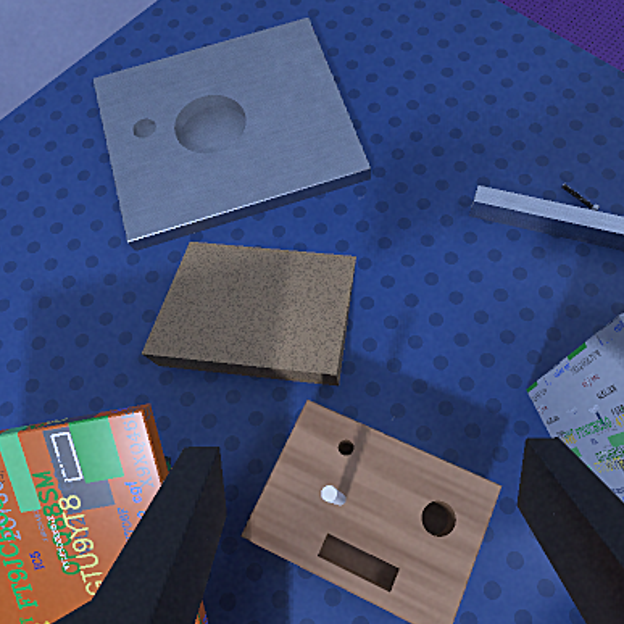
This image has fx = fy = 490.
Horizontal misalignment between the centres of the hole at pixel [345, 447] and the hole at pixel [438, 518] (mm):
48
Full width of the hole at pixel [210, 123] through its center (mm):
45
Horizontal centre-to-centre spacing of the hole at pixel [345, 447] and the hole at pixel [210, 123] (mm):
223
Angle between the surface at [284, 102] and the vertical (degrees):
90
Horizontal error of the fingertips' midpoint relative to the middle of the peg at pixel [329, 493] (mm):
14
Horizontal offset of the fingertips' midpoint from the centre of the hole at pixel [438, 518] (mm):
29
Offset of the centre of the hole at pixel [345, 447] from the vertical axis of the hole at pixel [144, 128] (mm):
241
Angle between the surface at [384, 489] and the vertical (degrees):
90
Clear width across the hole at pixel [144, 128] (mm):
15
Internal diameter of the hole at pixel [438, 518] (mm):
14
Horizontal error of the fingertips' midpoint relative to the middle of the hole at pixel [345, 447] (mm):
22
